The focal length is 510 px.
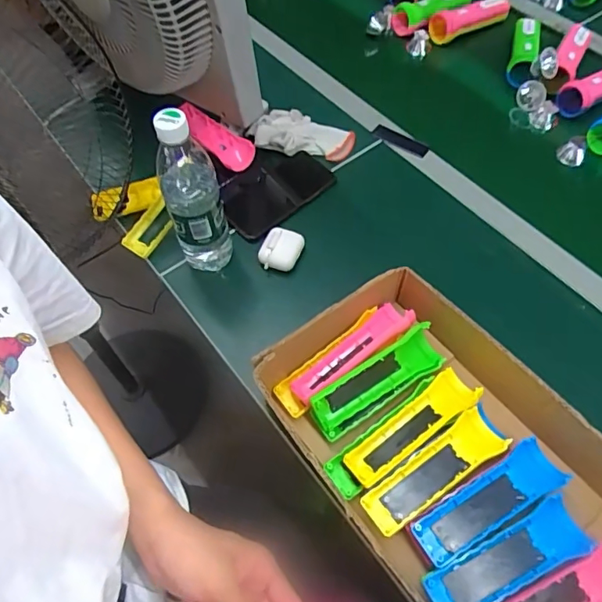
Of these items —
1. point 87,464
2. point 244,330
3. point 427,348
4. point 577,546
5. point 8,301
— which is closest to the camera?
point 8,301

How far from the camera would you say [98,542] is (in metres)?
0.393

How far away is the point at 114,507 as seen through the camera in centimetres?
41.4

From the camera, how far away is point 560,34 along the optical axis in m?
1.003

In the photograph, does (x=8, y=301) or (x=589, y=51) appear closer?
(x=8, y=301)

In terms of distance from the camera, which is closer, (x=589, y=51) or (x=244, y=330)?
(x=244, y=330)

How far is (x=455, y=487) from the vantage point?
0.496 metres

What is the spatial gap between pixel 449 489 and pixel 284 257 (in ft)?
1.132

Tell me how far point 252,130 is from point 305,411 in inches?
18.20

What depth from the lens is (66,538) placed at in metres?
0.356

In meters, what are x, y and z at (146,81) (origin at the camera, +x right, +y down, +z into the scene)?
(-0.230, -0.327, 0.762)

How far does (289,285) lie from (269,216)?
0.139 meters

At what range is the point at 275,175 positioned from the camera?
2.548 ft

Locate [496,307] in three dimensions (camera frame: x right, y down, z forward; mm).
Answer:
(252, 9, 661)

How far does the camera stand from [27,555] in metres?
0.316

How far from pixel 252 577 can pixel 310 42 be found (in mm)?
1255

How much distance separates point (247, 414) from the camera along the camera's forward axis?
1.391 meters

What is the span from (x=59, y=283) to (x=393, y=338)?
336 millimetres

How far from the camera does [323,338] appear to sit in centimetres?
57.7

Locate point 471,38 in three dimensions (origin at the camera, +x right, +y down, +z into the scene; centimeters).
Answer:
(33.1, -50.9, 99.1)

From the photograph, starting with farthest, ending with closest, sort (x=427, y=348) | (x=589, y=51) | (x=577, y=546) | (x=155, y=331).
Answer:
1. (x=155, y=331)
2. (x=589, y=51)
3. (x=427, y=348)
4. (x=577, y=546)

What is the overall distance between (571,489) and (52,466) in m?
0.485

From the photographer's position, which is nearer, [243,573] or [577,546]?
[243,573]
